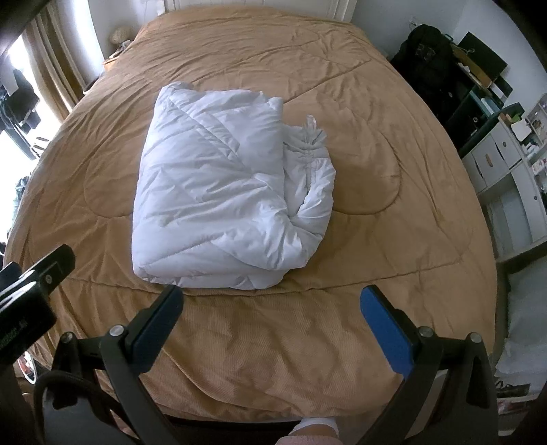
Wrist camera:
Q1. Please tell me the depth of the bedspread near x=394, y=240 as seen from the camera.
A1. Roughly 33.8 centimetres.

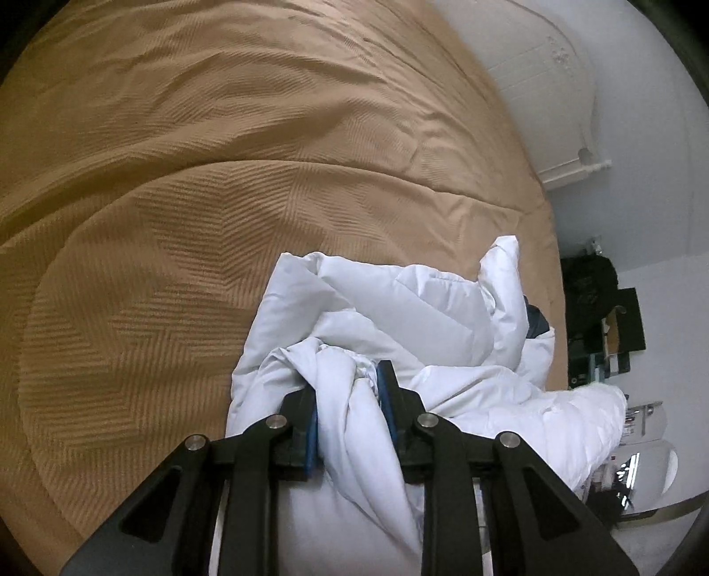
Q2. Please tell me the depth of the large white garment near x=399, y=319 as seen from the camera.
A2. Roughly 15.6 centimetres.

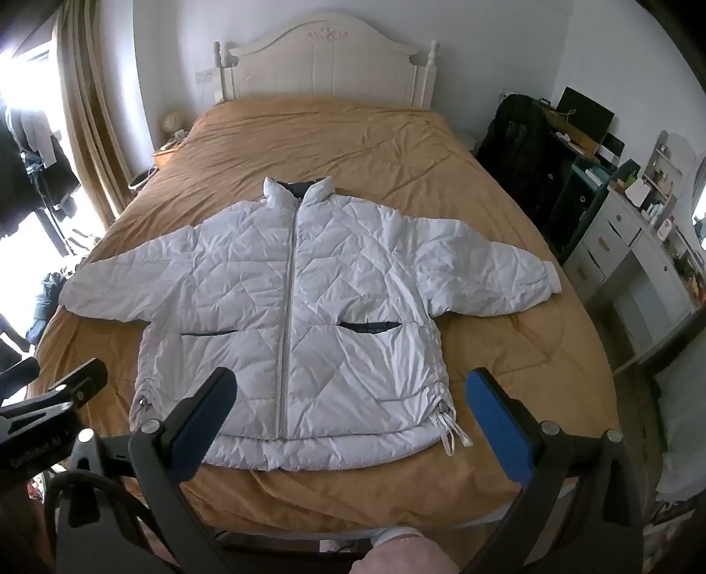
Q3. Please tell me the depth of the side drawstring near x=449, y=431 as seen from the camera.
A3. Roughly 37.0 centimetres.

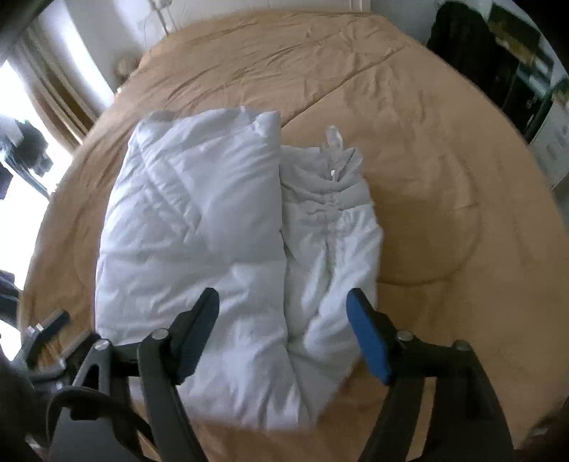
Q4. Please tell me the depth of the bedspread near x=444, y=177 as seen from the camera.
A4. Roughly 24.2 centimetres.

